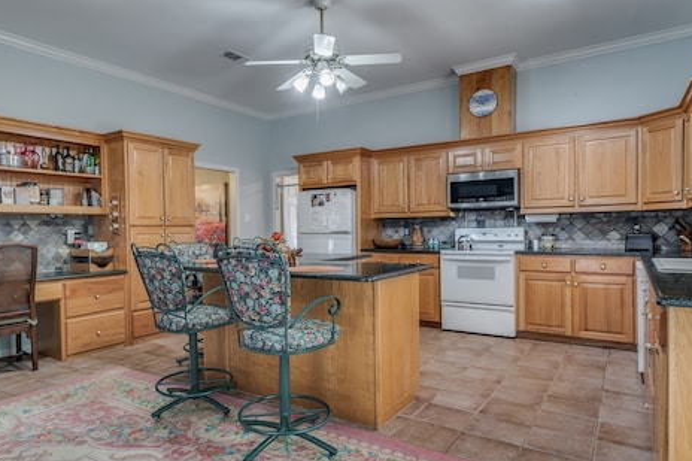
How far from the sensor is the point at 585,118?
15.9ft

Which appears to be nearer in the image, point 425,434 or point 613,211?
point 425,434

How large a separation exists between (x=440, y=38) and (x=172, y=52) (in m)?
2.65

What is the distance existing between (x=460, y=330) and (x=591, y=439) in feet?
7.98

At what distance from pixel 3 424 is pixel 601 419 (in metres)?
3.52

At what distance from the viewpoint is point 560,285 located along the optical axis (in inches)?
178

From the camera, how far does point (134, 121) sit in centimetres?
493

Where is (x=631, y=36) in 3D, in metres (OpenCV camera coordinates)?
(2.70, -1.86, 4.49)

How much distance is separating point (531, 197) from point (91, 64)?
4.85 metres

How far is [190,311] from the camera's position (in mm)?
2692

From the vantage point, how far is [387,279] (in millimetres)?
2642

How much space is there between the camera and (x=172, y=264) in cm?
247

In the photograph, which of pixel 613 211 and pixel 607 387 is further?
pixel 613 211

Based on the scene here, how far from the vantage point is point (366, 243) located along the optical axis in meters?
5.69

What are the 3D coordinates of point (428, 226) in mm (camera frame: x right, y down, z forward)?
(1021, -64, 5757)

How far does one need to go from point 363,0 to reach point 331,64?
1.93 ft

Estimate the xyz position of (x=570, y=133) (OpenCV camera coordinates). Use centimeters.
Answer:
(221, -97, 466)

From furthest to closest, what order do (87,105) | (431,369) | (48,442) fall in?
(87,105)
(431,369)
(48,442)

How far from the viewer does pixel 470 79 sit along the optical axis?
512 cm

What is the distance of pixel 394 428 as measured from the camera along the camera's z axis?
2577 mm

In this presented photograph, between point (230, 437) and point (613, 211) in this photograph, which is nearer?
point (230, 437)

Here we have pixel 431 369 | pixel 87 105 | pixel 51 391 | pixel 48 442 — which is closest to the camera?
pixel 48 442

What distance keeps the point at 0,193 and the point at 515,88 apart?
5266 millimetres
